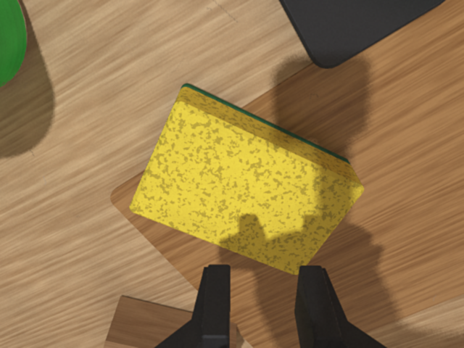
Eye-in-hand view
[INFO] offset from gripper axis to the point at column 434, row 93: 9.7 cm to the right, 3.7 cm up
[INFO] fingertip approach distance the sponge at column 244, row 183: 7.3 cm
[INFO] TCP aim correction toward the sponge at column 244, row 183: 0.5 cm to the left, 0.0 cm up
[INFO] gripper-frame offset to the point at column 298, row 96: 2.4 cm to the right, 3.6 cm up, 10.5 cm forward
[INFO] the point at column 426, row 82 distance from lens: 20.2 cm
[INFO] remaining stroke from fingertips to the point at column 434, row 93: 10.6 cm
